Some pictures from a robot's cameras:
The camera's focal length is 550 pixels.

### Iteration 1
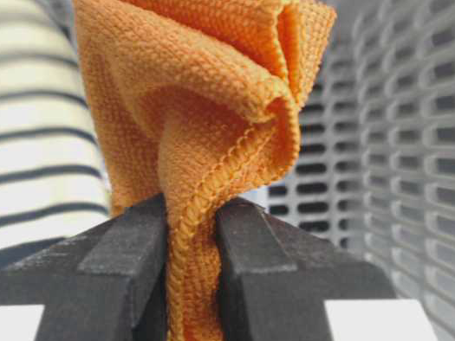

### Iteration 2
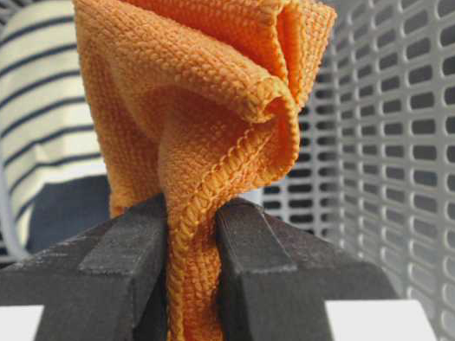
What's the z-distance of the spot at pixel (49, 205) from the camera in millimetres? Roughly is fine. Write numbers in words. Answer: three hundred seventy-three millimetres
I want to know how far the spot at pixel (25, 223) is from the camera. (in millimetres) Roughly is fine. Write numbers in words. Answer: three hundred seventy-six millimetres
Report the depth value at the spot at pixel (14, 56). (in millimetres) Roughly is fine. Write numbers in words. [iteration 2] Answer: three hundred ninety-one millimetres
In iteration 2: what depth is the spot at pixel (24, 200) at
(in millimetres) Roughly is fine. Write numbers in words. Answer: three hundred eighty-one millimetres
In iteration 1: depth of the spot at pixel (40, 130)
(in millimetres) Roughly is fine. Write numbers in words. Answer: two hundred seventy millimetres
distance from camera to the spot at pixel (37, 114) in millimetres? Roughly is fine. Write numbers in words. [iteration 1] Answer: two hundred seventy millimetres
